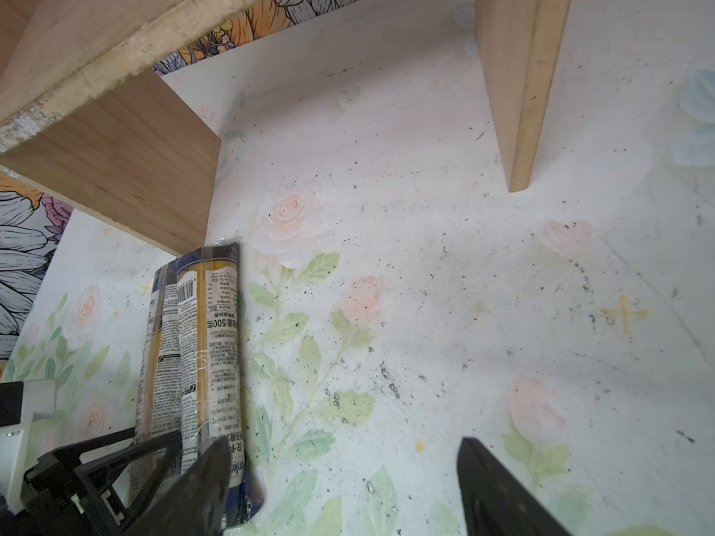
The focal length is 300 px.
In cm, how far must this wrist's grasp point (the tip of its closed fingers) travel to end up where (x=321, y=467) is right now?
19.8

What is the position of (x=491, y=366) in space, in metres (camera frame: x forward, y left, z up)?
(0.237, -0.105, -0.073)

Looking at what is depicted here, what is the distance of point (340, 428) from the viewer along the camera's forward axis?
0.856 feet

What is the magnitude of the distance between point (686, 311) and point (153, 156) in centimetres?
50.9

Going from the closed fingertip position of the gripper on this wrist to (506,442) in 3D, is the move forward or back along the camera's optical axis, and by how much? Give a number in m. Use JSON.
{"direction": "forward", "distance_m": 0.126}

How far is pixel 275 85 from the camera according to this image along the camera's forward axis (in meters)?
0.467

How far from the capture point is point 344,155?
0.368 m

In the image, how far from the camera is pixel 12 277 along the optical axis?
0.545 meters

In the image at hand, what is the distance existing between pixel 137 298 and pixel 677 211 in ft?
1.932

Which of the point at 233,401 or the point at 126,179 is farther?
the point at 126,179

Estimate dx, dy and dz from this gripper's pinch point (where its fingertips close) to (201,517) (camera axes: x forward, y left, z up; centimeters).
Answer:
(-2.3, 3.3, -0.2)

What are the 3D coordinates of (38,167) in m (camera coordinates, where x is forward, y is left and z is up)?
(0.247, 0.271, 0.080)

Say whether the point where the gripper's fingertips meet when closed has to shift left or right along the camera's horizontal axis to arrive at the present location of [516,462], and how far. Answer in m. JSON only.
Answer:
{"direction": "right", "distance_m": 0.117}

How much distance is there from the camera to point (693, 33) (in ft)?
0.890

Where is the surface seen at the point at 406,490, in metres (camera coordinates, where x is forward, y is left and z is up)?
(0.227, -0.038, -0.162)

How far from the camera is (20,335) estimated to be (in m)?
0.552

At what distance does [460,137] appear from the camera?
318 mm

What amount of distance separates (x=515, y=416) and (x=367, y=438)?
117 millimetres

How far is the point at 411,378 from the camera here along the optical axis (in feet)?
0.834

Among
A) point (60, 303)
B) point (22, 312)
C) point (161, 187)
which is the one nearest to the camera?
point (161, 187)

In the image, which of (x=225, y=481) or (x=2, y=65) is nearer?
(x=225, y=481)

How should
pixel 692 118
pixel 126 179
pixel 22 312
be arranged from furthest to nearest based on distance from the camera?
pixel 22 312 > pixel 126 179 > pixel 692 118

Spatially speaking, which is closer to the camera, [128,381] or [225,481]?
[225,481]

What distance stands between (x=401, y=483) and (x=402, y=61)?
1.393ft

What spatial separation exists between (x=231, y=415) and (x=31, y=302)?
23.95 inches

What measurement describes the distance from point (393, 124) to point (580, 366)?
0.285m

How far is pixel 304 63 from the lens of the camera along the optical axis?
459mm
